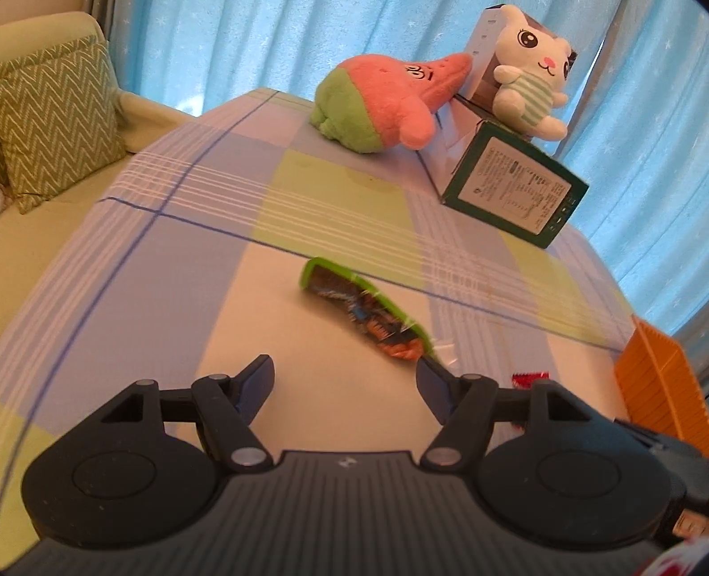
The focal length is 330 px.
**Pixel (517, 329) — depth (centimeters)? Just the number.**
29.2

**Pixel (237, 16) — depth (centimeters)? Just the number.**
62.2

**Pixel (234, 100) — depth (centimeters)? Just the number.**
43.0

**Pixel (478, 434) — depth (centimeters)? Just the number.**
6.8

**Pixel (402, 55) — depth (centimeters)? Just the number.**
62.3

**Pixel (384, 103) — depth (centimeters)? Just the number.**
37.1

